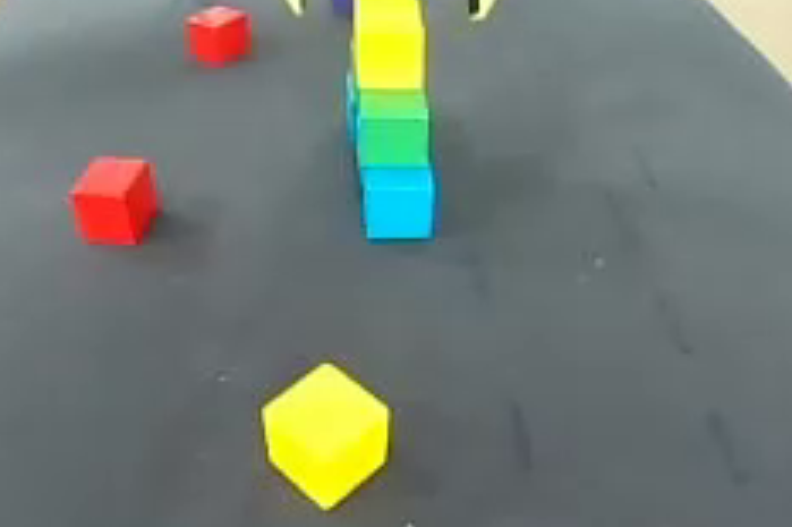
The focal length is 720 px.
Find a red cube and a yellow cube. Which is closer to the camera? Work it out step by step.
Red cube: at (113, 198), depth ≈ 32.0 cm
Yellow cube: at (328, 430), depth ≈ 22.4 cm
Comparison: 22.4 < 32.0
Closer to the camera: yellow cube
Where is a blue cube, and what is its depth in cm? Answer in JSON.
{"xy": [396, 192], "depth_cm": 31.4}
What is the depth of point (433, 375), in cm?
27.5
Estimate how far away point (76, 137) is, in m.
0.415
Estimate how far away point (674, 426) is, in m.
0.249
